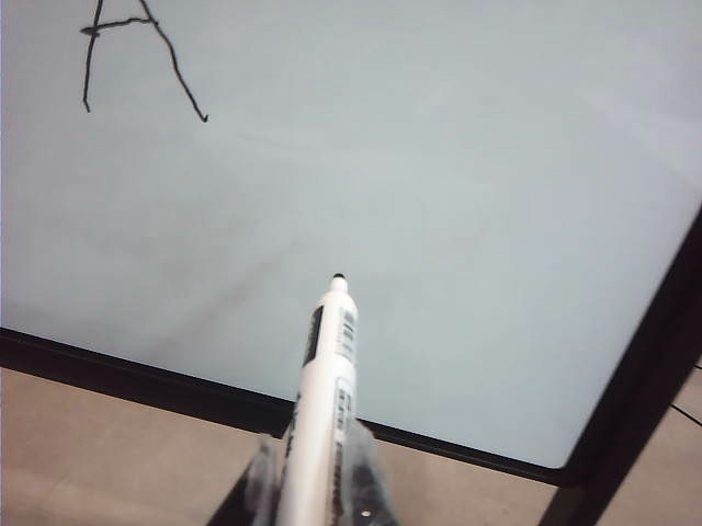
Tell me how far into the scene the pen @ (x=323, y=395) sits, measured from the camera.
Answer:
111mm
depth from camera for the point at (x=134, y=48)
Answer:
299mm
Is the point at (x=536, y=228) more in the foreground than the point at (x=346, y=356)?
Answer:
No
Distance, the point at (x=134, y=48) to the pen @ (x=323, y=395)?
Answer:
276mm
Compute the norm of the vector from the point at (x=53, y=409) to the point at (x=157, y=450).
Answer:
286mm
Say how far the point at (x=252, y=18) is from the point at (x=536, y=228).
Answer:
201mm
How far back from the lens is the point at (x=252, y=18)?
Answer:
278mm
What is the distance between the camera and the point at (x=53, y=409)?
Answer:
1190mm
